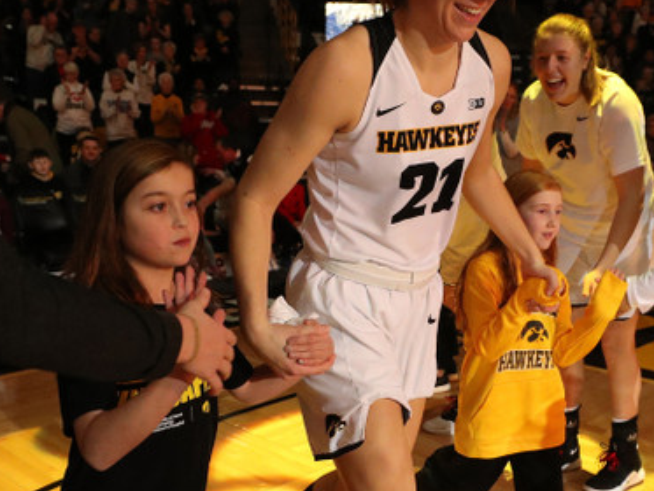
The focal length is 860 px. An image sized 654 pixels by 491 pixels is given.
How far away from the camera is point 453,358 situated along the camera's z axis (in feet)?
18.3

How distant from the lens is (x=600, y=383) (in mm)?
5219

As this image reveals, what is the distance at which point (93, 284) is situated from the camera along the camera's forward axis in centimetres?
185

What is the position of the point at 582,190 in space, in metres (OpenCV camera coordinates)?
(1.14, -0.24, 3.79)

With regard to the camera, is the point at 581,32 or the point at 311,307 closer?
the point at 311,307

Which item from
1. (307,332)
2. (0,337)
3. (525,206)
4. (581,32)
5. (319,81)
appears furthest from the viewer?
(581,32)

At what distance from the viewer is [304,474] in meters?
3.89

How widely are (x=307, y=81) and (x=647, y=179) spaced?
2043 mm

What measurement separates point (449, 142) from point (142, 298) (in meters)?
0.87

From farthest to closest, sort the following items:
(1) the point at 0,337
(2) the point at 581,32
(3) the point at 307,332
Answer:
1. (2) the point at 581,32
2. (3) the point at 307,332
3. (1) the point at 0,337

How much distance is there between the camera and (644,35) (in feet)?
44.9

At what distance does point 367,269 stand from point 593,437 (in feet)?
8.70

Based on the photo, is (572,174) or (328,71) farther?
(572,174)

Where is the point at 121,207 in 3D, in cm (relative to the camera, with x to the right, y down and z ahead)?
(-43, -7, 182)

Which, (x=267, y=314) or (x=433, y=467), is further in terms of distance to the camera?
(x=433, y=467)

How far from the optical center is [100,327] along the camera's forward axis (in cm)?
106

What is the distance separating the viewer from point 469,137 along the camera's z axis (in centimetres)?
224

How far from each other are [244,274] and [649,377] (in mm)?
4117

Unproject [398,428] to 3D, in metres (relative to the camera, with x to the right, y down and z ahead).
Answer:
(0.19, 0.47, 2.16)

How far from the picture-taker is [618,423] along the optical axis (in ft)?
12.4

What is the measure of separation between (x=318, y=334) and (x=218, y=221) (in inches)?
294

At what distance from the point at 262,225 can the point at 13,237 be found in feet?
18.7

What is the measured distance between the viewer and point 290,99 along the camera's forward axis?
2.07m
